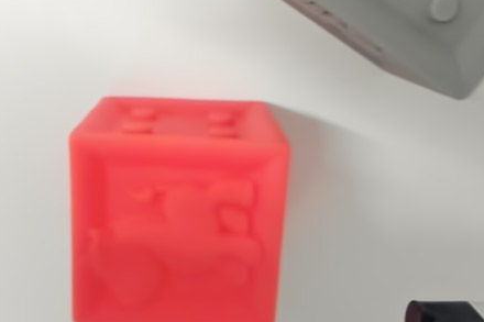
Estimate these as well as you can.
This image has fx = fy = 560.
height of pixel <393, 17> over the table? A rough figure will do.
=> Measured up from the table, pixel <393, 17> is at 0.05m.
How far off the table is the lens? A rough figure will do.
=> The camera is 0.18m above the table.
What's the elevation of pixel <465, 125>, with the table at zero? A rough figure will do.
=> Relative to the table, the height of pixel <465, 125> is 0.00m.
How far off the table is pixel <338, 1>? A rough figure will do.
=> Relative to the table, the height of pixel <338, 1> is 0.05m.
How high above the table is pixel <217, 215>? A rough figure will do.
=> Relative to the table, the height of pixel <217, 215> is 0.05m.
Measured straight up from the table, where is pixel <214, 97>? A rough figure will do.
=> Relative to the table, the height of pixel <214, 97> is 0.00m.
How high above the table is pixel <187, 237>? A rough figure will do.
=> Relative to the table, the height of pixel <187, 237> is 0.05m.
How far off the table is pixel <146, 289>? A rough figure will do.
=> Pixel <146, 289> is 0.05m above the table.
